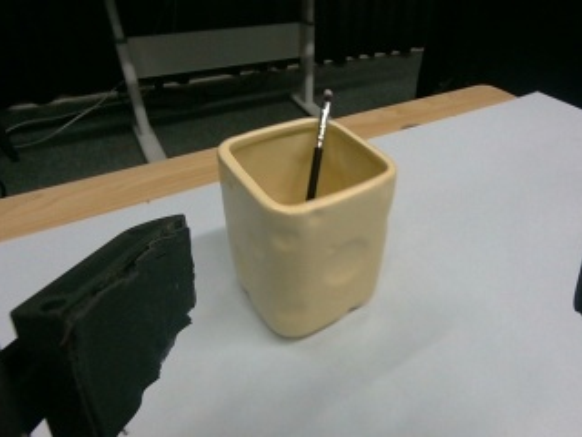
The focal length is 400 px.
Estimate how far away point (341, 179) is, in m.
0.269
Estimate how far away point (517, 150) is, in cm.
48.1
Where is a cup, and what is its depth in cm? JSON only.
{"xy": [306, 243], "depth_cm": 19.9}
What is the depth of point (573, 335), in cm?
27.7
